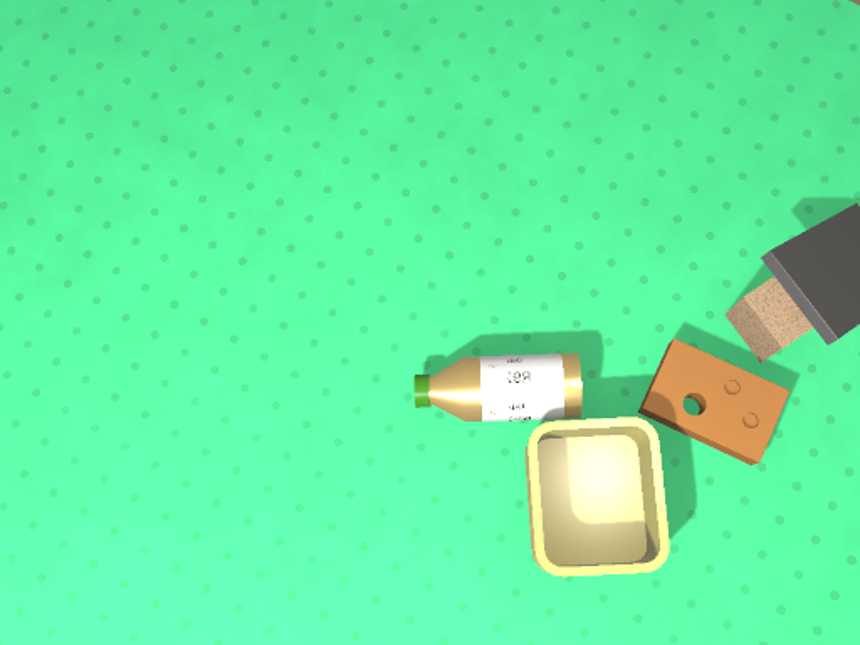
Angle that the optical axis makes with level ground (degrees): 77
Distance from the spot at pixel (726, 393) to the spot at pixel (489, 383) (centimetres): 21.2
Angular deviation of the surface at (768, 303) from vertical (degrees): 90
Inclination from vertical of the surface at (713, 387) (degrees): 90
